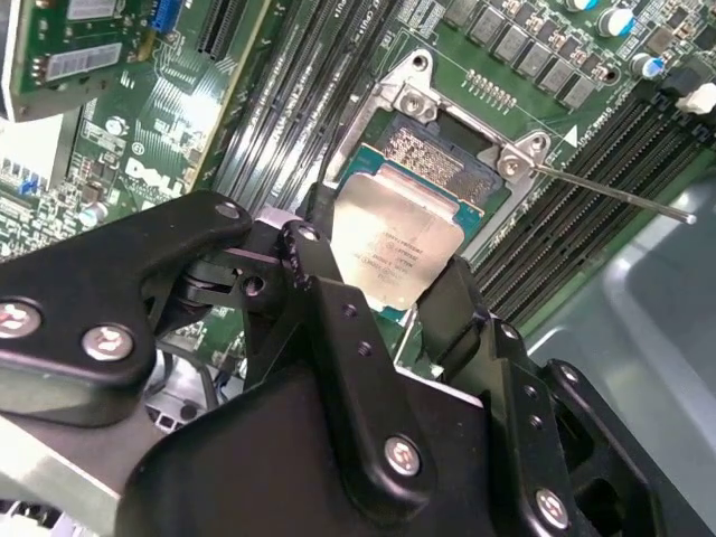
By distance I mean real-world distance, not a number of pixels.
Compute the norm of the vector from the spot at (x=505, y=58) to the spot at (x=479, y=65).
About 10mm
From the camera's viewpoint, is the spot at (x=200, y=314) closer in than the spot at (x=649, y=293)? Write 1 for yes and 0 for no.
1
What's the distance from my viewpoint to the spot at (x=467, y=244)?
About 200mm
